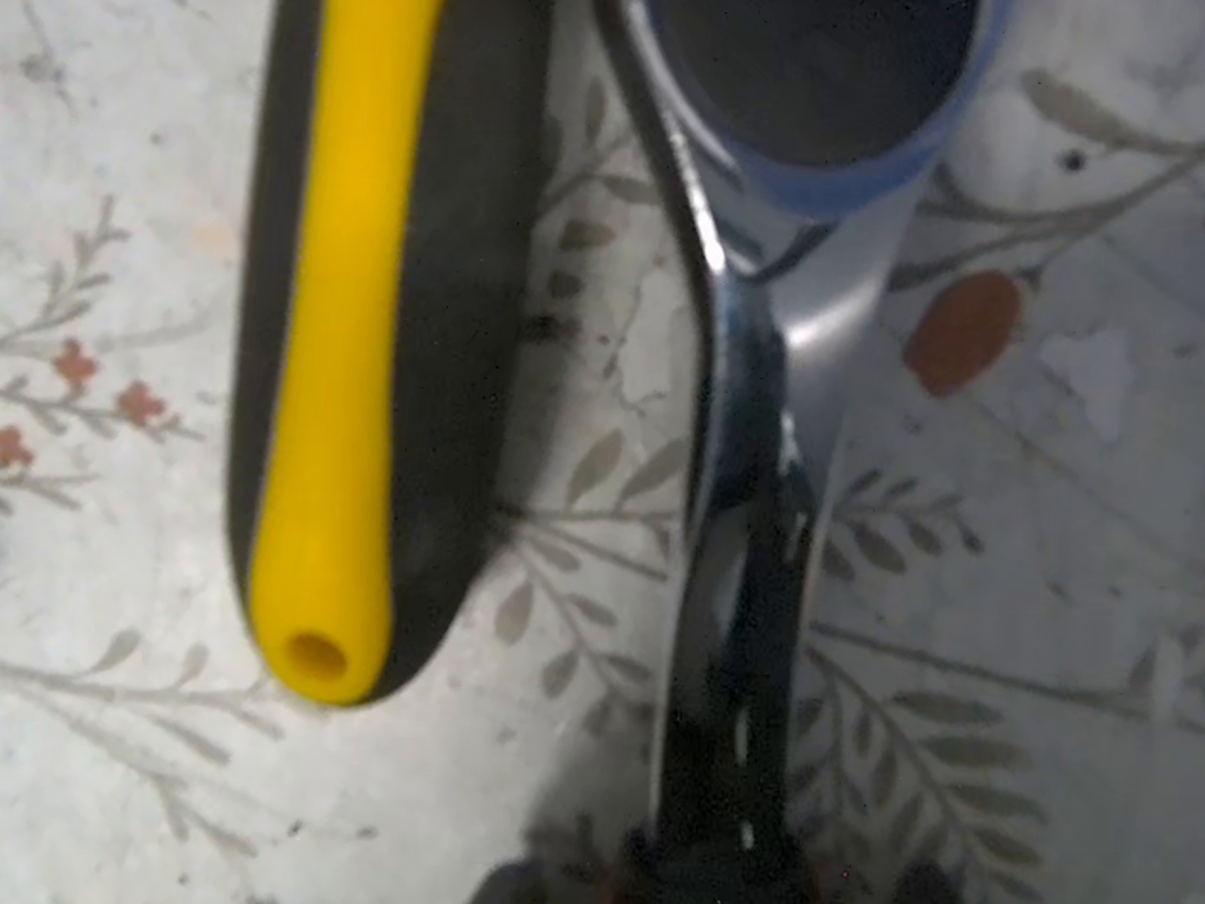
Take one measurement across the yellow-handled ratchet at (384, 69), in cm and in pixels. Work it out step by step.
Actual span ≈ 1.9 cm
Edges: (270, 58), (545, 86)
Apparent span = √((545 − 270)² + (86 − 58)²) = 276 px
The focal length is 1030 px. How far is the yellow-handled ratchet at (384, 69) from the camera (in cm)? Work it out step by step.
Depth = focal length × actual span ÷ apparent span = 1030 × 1.9 ÷ 276 = 7.1 cm
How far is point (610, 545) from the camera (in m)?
0.09
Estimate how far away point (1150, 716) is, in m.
0.09
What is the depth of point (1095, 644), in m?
0.09
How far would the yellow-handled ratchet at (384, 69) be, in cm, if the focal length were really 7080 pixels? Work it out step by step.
Depth = focal length × actual span ÷ apparent span = 7080 × 1.9 ÷ 276 = 48.7 cm
